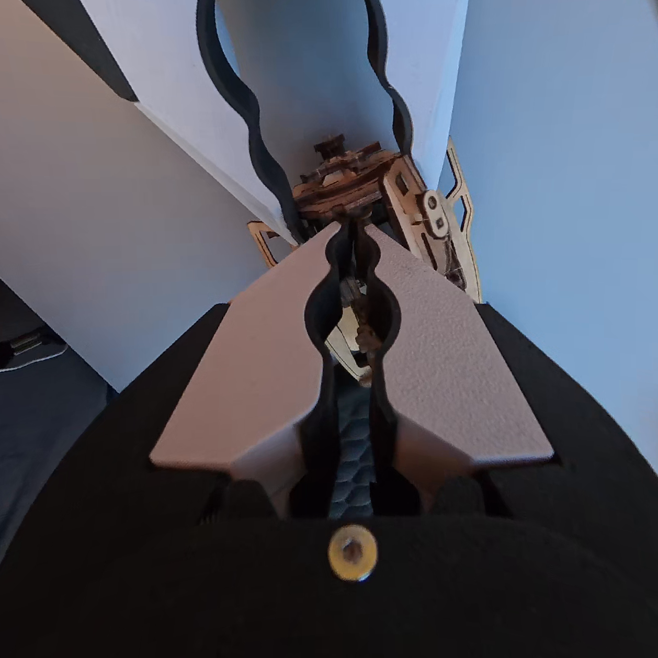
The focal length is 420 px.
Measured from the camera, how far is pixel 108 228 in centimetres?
19.3

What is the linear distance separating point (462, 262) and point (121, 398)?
108 mm

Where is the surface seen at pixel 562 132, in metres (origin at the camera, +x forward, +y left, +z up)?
(0.179, -0.111, 0.094)

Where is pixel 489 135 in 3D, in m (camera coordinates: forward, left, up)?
(0.178, -0.075, 0.091)

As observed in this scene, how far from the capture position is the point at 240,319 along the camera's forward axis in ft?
0.307

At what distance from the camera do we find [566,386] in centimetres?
7.6

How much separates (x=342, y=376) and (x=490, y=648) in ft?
0.597

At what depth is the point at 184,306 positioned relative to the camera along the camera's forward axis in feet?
0.706

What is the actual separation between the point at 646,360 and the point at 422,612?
0.898 feet

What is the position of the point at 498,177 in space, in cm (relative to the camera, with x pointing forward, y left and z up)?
(18.9, -8.2, 7.5)

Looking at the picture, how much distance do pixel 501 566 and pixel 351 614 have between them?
0.018 metres

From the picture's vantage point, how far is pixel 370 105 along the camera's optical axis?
0.556 feet

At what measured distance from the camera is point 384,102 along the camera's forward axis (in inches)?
6.65

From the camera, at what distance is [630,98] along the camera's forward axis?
0.564 ft

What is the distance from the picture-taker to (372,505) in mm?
268

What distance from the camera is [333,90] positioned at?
166 millimetres
